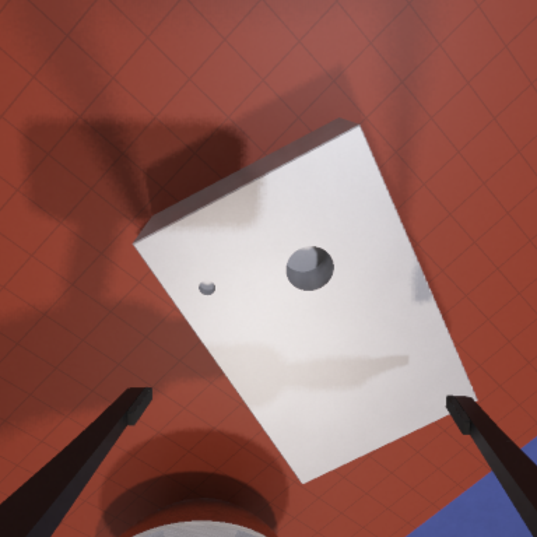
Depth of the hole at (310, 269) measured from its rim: 17 millimeters
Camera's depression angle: 67°
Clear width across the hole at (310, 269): 17 millimeters
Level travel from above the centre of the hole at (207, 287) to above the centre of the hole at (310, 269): 35 millimeters
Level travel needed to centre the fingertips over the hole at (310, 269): 32 millimeters
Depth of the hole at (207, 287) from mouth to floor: 4 millimeters
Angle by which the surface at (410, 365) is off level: 0°
